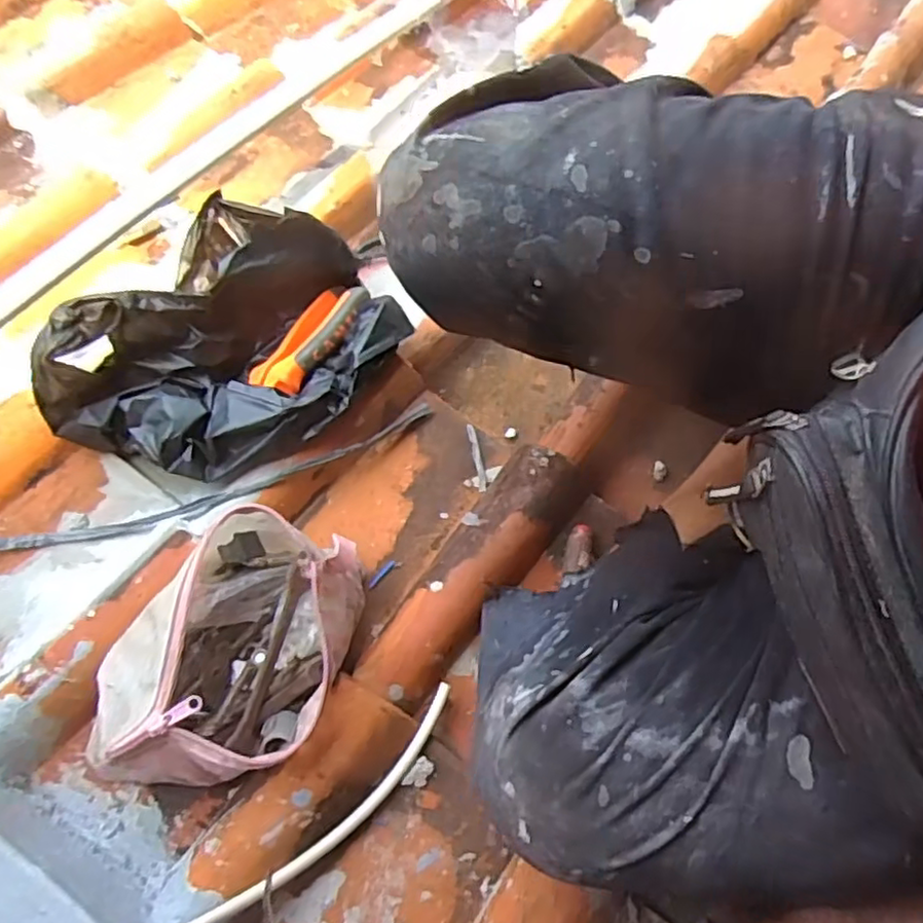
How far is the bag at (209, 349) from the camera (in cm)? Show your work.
Edges: (55, 436), (334, 231)
Real size ≈ 29.9 cm
Apparent size = √((334 − 55)² + (436 − 231)²) = 346 px
Focal length ≈ 670 px
Depth = focal length × real size / apparent size = 670 × 29.9 / 346 = 57.9 cm
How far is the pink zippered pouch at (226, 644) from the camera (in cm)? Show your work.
Edges: (266, 505), (141, 785)
Real size ≈ 22.0 cm
Apparent size = √((266 − 141)² + (785 − 505)²) = 307 px
Depth = focal length × real size / apparent size = 670 × 22.0 / 307 = 48.0 cm
